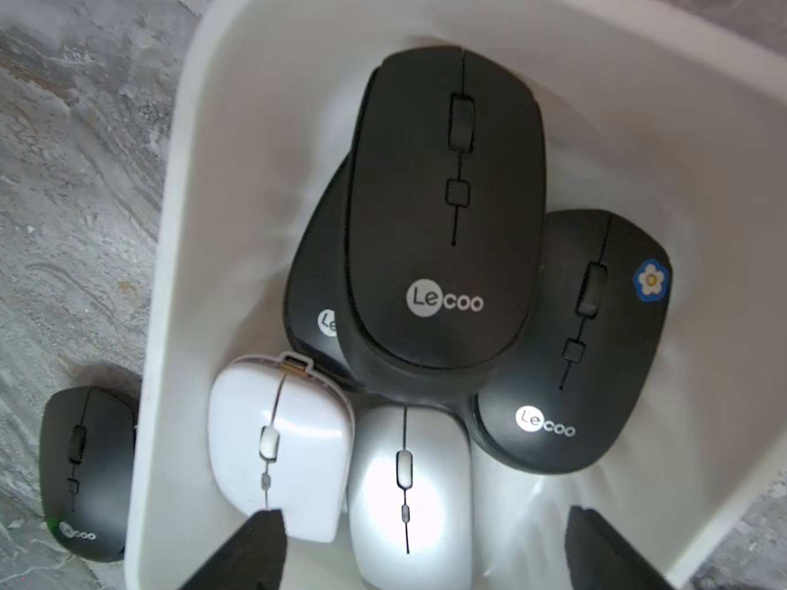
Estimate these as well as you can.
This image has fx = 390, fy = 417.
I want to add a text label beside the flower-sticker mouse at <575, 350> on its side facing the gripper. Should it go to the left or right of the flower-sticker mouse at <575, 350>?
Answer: Left
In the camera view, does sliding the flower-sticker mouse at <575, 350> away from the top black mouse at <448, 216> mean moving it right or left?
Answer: Right
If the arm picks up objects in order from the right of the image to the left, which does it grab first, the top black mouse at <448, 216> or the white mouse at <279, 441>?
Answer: The top black mouse
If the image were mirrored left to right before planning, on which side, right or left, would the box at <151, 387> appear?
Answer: Right
